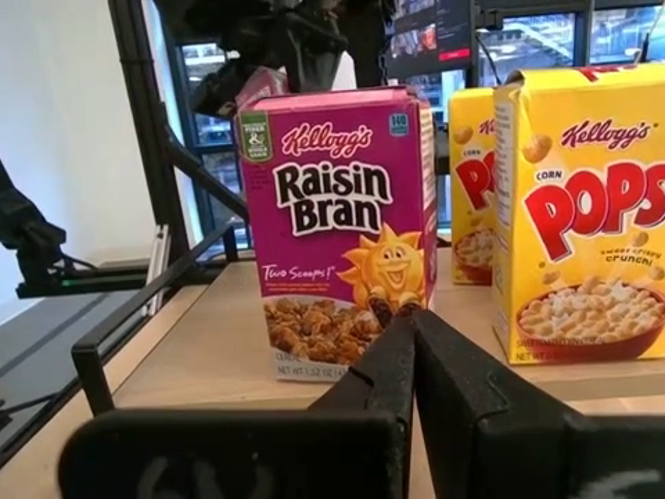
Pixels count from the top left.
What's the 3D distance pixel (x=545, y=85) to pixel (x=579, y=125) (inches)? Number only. 0.8
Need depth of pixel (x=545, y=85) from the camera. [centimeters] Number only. 16.6
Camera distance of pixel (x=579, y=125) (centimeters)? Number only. 16.7
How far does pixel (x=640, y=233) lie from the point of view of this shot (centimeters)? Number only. 17.6
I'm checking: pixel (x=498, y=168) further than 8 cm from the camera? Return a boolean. true
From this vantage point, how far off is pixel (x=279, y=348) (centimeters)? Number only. 21.0
